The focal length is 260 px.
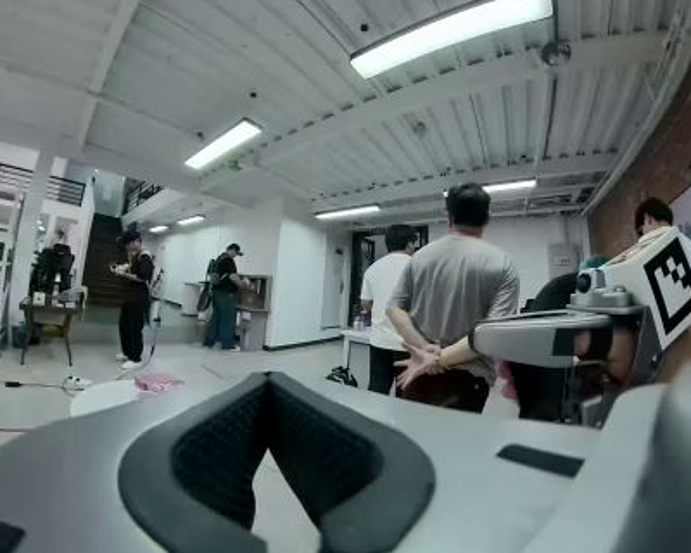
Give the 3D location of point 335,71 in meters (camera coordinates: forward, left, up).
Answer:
(1.806, -0.022, 1.672)

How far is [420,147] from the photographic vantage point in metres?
3.067

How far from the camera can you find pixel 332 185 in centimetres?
427.3

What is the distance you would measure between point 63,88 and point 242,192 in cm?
339.4

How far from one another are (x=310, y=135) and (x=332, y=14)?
52.91 inches

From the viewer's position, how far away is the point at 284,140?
272.4cm

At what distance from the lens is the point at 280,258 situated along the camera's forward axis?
14.533 feet

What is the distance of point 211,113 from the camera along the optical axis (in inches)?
84.61

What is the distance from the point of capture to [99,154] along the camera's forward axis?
2335 mm

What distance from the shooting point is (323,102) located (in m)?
2.196

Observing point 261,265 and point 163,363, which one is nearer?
point 163,363

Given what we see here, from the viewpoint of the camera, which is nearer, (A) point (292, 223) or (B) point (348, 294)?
(A) point (292, 223)

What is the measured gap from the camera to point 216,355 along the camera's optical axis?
3.475 meters

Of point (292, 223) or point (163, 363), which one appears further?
point (292, 223)

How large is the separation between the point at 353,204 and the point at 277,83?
9.274 feet

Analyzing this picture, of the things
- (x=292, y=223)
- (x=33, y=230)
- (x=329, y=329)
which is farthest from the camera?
(x=329, y=329)

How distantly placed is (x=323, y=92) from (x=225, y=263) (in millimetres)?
2747

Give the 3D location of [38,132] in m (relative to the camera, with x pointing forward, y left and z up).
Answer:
(1.517, 3.858, 1.879)

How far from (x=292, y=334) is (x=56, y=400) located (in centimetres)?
382.1

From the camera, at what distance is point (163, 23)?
1005 mm

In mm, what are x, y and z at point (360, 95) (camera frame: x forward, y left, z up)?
(2137, -224, 1647)

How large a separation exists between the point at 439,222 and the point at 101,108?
19.960 ft

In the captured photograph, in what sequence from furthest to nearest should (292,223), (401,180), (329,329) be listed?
1. (329,329)
2. (292,223)
3. (401,180)
